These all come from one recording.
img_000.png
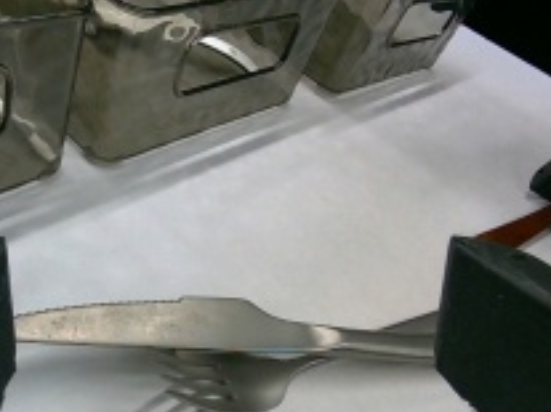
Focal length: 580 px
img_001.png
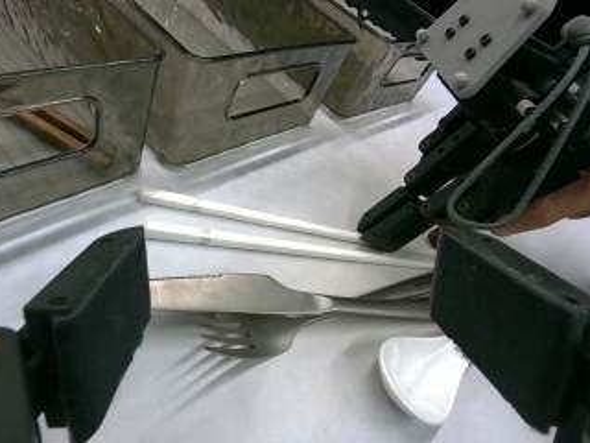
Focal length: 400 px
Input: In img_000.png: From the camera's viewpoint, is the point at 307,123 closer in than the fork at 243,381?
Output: no
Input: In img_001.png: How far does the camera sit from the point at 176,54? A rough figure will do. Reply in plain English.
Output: The point at 176,54 sits about 190 mm away.
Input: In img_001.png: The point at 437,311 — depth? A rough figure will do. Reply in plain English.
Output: Somewhere near 102 mm.
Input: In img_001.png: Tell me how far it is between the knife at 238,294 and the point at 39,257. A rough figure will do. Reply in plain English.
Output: 93 mm or so.
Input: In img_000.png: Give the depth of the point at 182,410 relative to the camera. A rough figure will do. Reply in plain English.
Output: The point at 182,410 sits about 182 mm away.
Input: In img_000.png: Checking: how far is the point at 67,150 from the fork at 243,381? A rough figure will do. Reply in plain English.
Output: I'd say 132 mm.
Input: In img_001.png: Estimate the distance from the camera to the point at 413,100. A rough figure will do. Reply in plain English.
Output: It's roughly 462 mm from the lens.
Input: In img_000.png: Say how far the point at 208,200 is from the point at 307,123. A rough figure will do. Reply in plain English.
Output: That's roughly 108 mm.
